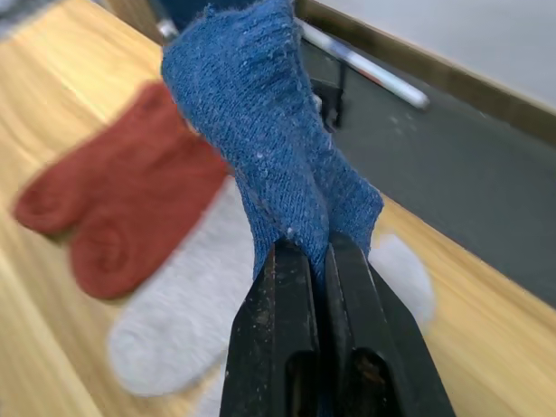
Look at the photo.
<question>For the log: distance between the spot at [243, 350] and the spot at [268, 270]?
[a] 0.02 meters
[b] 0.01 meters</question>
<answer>[a]</answer>
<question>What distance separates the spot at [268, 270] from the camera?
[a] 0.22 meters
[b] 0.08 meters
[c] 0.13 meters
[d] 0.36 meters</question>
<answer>[b]</answer>
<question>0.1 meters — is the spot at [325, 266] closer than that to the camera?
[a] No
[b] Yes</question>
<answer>[b]</answer>
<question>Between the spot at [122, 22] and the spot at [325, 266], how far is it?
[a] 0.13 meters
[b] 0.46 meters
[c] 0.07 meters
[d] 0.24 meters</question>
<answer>[b]</answer>
